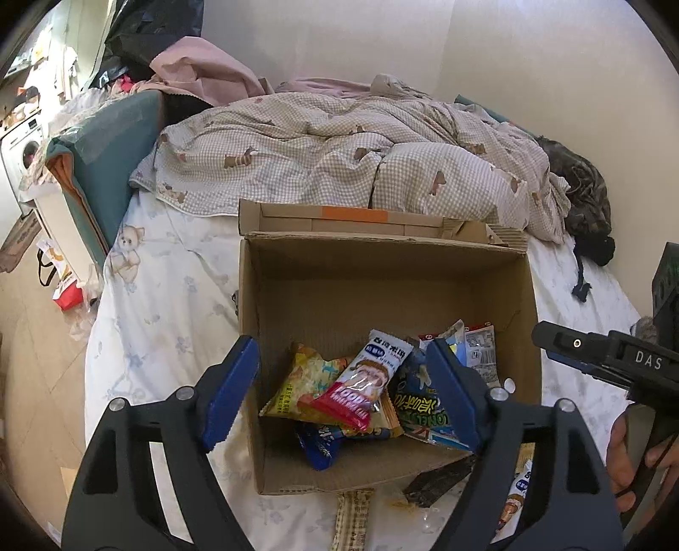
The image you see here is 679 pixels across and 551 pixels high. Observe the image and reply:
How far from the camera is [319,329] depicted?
0.261 metres

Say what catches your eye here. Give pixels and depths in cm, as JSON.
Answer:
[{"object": "bed", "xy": [170, 297], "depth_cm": 29.9}, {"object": "cardboard box", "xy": [382, 280], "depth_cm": 29.2}, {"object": "yellow packet", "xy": [304, 382], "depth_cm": 18.8}, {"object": "red-and-white packet", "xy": [361, 388], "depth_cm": 18.7}]

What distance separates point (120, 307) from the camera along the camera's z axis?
0.859 ft

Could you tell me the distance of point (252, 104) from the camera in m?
0.507

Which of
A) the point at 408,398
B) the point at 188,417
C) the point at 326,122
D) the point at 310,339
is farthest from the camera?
the point at 326,122

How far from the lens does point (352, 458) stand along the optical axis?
183 millimetres

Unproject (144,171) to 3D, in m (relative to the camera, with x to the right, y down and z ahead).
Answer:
(-0.443, -0.225, 0.432)

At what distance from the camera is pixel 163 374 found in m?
0.229

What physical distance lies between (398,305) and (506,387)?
17.3 cm

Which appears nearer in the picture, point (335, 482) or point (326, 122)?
point (335, 482)

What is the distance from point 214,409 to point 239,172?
0.509 meters

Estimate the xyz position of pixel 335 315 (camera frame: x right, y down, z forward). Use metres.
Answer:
(-0.006, 0.045, 0.270)

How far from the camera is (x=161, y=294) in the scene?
29.9cm

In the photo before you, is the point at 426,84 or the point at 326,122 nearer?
the point at 326,122

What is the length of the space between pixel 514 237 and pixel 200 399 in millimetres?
323

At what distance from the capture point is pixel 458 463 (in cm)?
20.5

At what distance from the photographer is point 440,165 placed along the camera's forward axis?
423 millimetres

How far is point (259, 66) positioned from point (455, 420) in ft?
5.194
